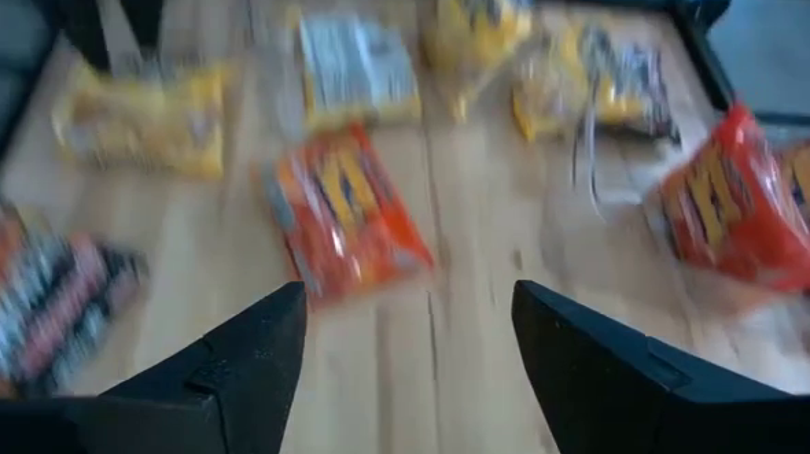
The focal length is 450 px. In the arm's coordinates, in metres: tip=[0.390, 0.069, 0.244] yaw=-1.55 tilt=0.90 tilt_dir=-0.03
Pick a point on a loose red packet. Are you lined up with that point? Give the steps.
Loose red packet: at (348, 210)
Where the gripper would land if lowered vertically: (369, 432)
Gap right in the picture ≈ -0.022 m
Gap up in the picture ≈ 0.157 m
Picture right, in the arm's axes = (cos(yaw), sin(yaw)) = (cos(-1.55), sin(-1.55)) = (0.021, -1.000)
Picture up, in the arm's axes = (-sin(yaw), cos(yaw)) = (1.000, 0.021)
Move = gap right · picture right + gap up · picture up = -0.022 · (0.021, -1.000) + 0.157 · (1.000, 0.021) = (0.157, 0.025) m
Target = tip + move = (0.390, 0.069) + (0.157, 0.025) = (0.547, 0.094) m
Distance to move = √(0.157² + 0.025²) = 0.159 m
Lined up (within 0.02 m)? 0.159 ≥ 0.02, so no
